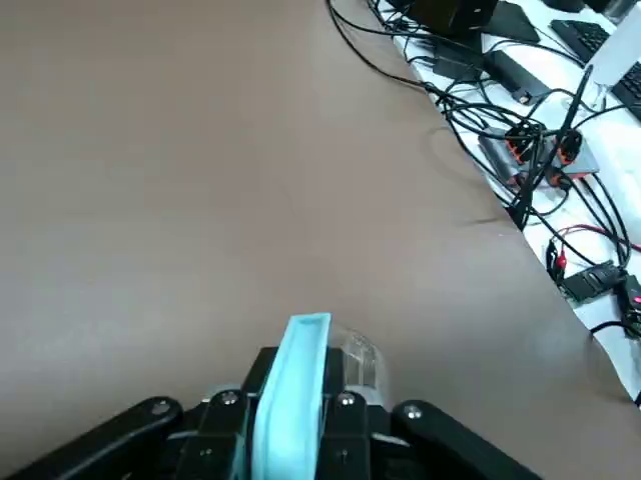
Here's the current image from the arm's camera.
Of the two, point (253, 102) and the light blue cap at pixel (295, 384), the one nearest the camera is the light blue cap at pixel (295, 384).
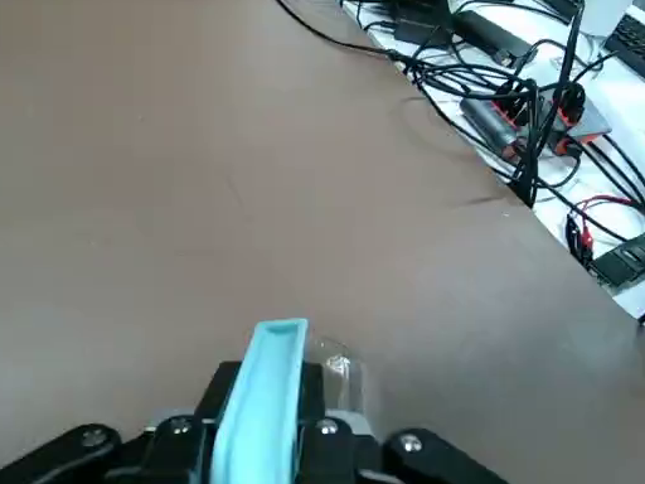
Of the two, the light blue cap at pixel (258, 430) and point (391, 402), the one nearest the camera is the light blue cap at pixel (258, 430).
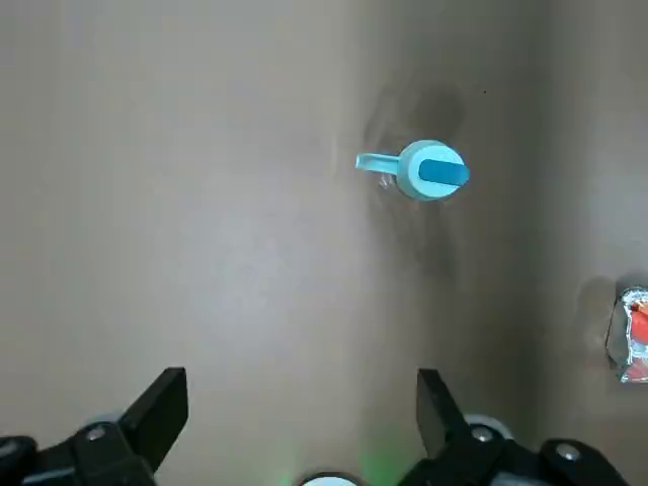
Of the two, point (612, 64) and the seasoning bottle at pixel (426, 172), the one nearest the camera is the seasoning bottle at pixel (426, 172).
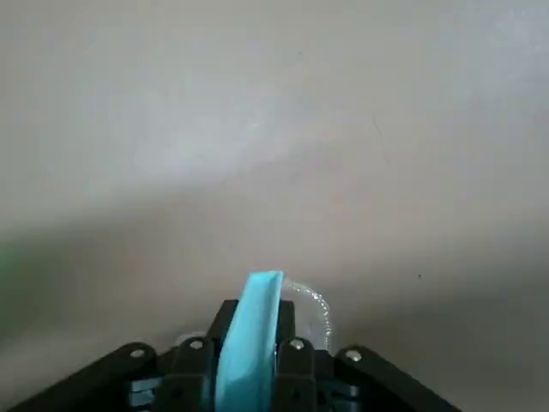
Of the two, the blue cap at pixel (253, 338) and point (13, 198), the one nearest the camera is the blue cap at pixel (253, 338).
